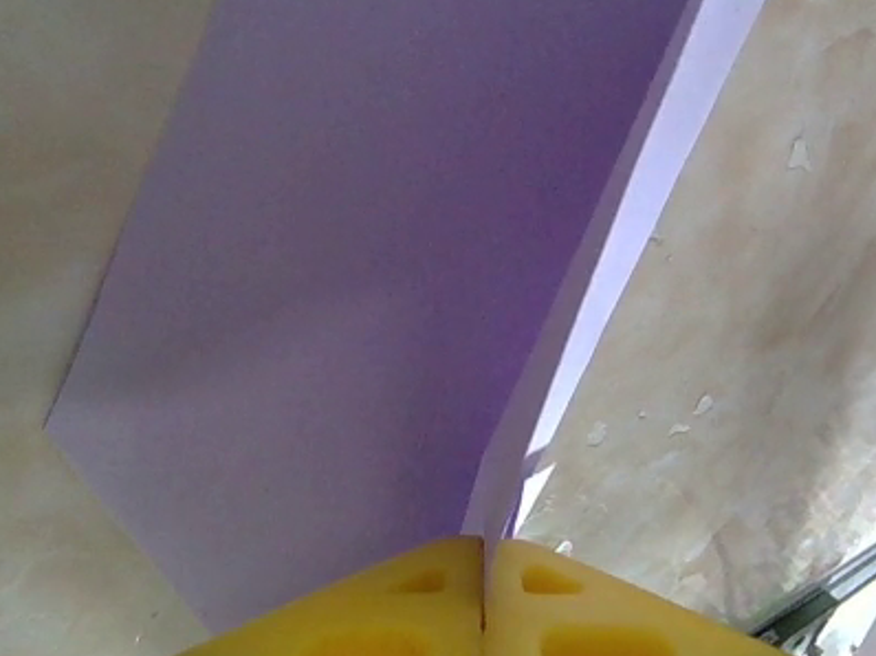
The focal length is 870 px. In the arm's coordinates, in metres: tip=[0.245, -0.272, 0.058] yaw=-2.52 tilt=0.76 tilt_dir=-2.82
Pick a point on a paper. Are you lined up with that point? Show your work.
Paper: at (428, 102)
Where the gripper would land if lowered straight down: (282, 382)
Offset right in the picture ≈ 0.027 m
Offset up in the picture ≈ 0.032 m
Picture right, in the arm's axes = (cos(yaw), sin(yaw)) = (cos(-2.52), sin(-2.52)) = (-0.813, -0.582)
Picture up, in the arm's axes = (-sin(yaw), cos(yaw)) = (0.582, -0.813)
Move = offset right × picture right + offset up × picture up = 0.027 × (-0.813, -0.582) + 0.032 × (0.582, -0.813) = (-0.003, -0.042) m
New position = tip + move = (0.245, -0.272) + (-0.003, -0.042) = (0.242, -0.314) m
Distance to move = √((-0.003)² + (-0.042)²) = 0.042 m
Lined up (within 0.02 m)? 0.042 ≥ 0.02, so no
